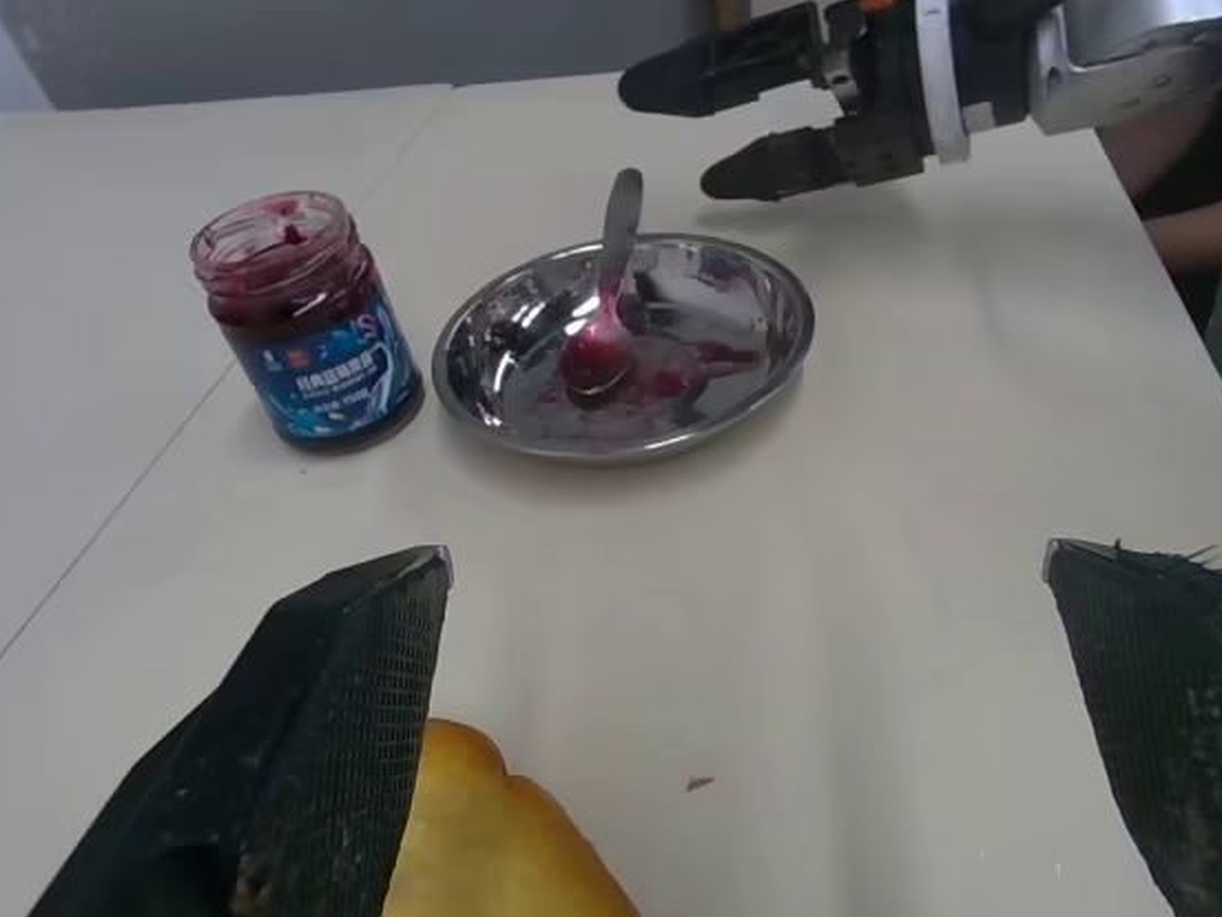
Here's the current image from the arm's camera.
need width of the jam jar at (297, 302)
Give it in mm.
52 mm

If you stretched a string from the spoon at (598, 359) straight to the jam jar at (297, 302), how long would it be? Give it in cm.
10.9 cm

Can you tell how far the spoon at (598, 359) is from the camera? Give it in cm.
33.7 cm

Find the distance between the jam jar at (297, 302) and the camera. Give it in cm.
27.9 cm

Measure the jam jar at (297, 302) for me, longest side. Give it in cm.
8.9 cm

